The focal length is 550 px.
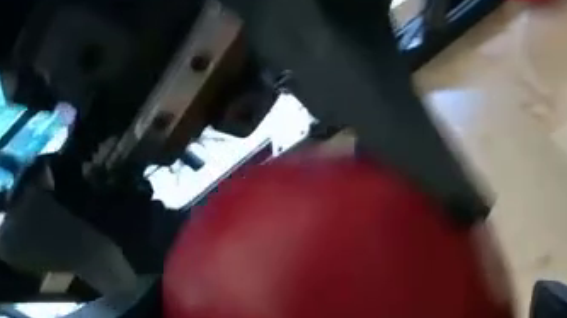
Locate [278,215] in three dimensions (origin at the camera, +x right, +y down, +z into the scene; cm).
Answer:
(-0.1, 0.9, 8.4)

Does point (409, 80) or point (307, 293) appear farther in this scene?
point (409, 80)

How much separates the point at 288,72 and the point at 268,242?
4.0cm

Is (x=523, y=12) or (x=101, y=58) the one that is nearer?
(x=101, y=58)

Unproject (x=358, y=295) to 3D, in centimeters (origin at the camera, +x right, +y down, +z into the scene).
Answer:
(1.1, 2.0, 7.8)

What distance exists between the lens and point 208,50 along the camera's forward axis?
0.470 ft

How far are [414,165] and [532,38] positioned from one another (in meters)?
0.474

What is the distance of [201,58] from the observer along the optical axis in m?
0.147

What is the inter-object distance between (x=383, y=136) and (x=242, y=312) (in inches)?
1.49

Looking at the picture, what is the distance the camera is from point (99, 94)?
0.504ft

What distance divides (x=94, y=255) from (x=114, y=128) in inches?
1.47

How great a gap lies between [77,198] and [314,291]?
10.3 cm

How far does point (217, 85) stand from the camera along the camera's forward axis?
0.501 feet

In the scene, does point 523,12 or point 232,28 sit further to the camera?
point 523,12

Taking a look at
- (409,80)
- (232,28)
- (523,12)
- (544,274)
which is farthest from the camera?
(523,12)

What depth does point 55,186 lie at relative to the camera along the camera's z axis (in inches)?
6.20

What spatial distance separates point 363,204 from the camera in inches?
3.28

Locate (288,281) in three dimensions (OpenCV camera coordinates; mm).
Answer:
(1, 18, 78)

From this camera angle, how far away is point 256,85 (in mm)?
165

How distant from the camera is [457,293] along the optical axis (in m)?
0.079

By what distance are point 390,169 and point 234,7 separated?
46 millimetres

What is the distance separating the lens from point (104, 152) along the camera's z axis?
0.159 m

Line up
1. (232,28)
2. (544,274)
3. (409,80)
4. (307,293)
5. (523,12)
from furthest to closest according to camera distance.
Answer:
(523,12), (544,274), (232,28), (409,80), (307,293)
